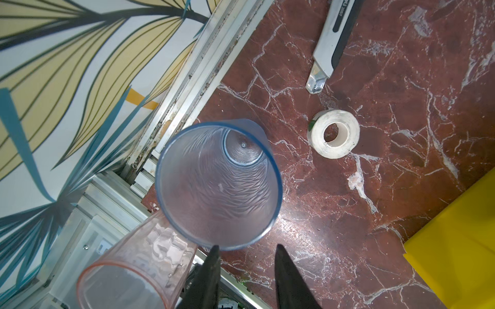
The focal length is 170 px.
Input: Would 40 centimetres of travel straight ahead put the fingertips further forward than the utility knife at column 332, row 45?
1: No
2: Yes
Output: 2
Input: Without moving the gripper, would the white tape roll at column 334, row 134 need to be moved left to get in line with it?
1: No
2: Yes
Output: 2
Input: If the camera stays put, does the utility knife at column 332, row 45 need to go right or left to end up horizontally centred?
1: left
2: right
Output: 1
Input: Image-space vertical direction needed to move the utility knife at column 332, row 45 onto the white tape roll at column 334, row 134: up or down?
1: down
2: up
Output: 1
